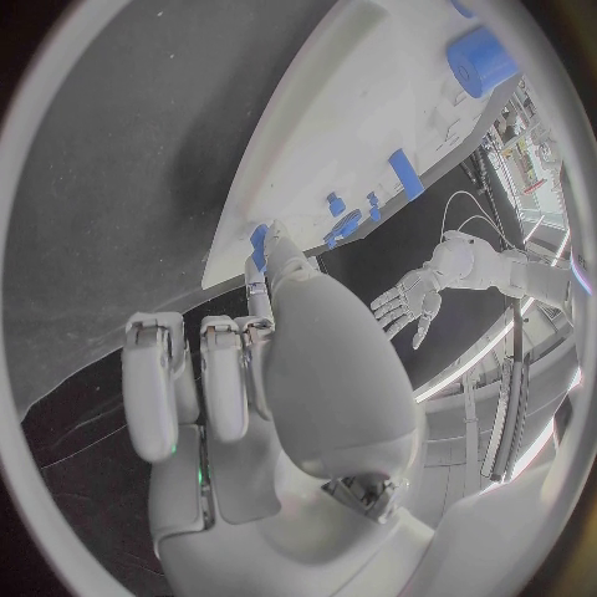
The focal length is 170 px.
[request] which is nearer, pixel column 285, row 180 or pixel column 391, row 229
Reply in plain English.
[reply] Out of pixel column 285, row 180 and pixel column 391, row 229, closest to the camera is pixel column 285, row 180.
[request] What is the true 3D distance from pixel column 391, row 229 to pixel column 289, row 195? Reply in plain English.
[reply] The vector from pixel column 391, row 229 to pixel column 289, row 195 has a length of 104.9 cm.
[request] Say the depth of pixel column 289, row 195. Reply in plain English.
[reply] The estimated depth of pixel column 289, row 195 from the camera is 10.6 cm.
